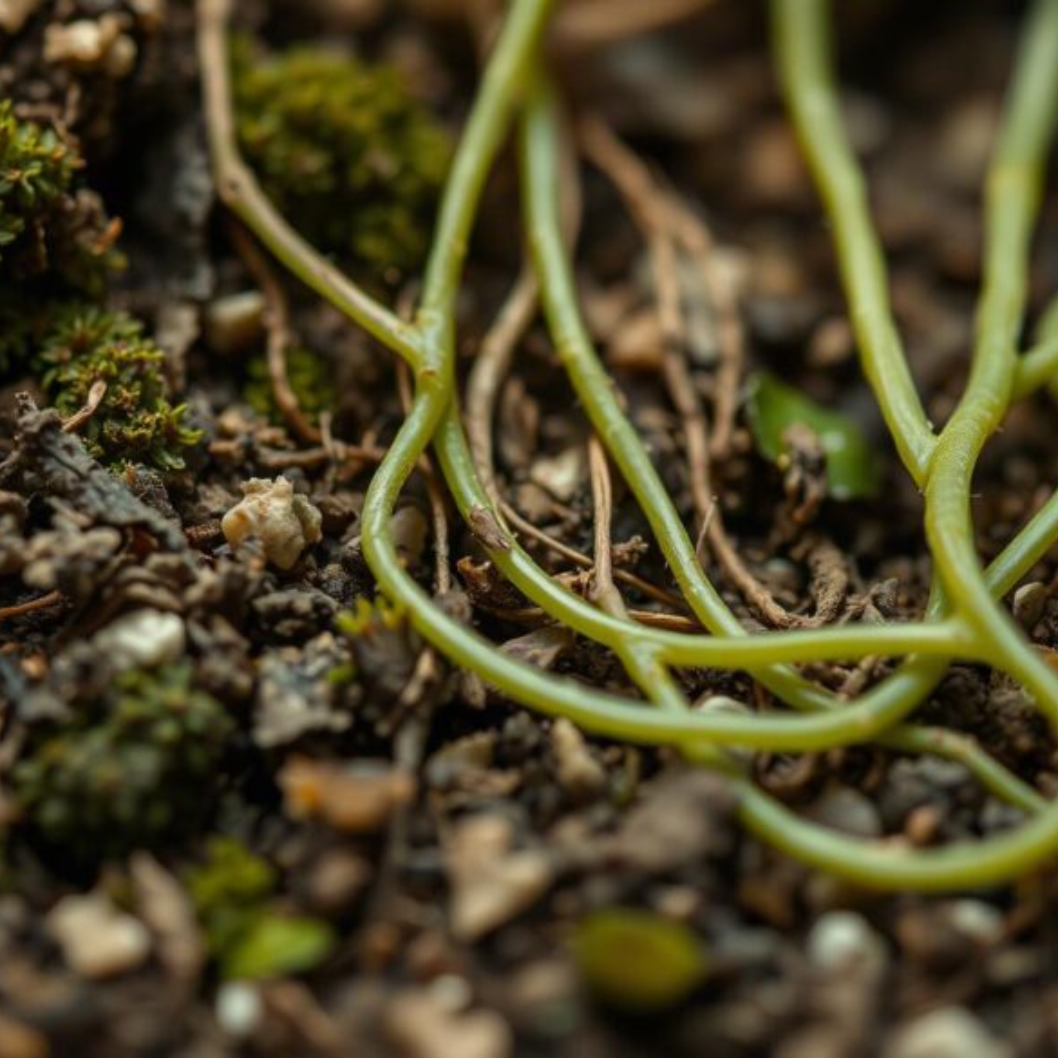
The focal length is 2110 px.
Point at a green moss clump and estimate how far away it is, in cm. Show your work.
Position in the image: (342, 154)
Edges: (248, 46), (425, 252)
Span in the image = √((425 − 248)² + (252 − 46)²) = 272 px
Real span ≈ 1.9 cm
Distance = focal length × real span / span in the image = 2110 × 1.9 / 272 = 14.7 cm
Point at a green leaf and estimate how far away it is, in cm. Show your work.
Position in the image: (825, 427)
Edges: (747, 387), (879, 483)
Span in the image = √((879 − 747)² + (483 − 387)²) = 163 px
Real span ≈ 1.1 cm
Distance = focal length × real span / span in the image = 2110 × 1.1 / 163 = 14.2 cm
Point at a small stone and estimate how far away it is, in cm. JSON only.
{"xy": [491, 876], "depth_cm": 11.4}
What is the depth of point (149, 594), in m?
0.121
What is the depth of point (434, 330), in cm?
13.8
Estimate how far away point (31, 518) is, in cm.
12.7
